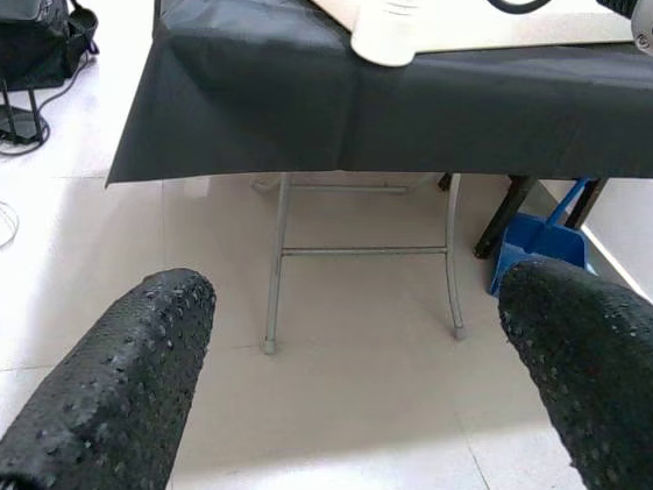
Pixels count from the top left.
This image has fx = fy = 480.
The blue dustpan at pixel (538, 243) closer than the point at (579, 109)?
No
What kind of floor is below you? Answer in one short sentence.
It is a pale, shiny tiled floor.
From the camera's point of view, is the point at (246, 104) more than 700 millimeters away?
No
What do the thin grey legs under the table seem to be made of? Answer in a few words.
Metal tubing
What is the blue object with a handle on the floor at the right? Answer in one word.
Dustpan
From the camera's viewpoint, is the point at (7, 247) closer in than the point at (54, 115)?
Yes
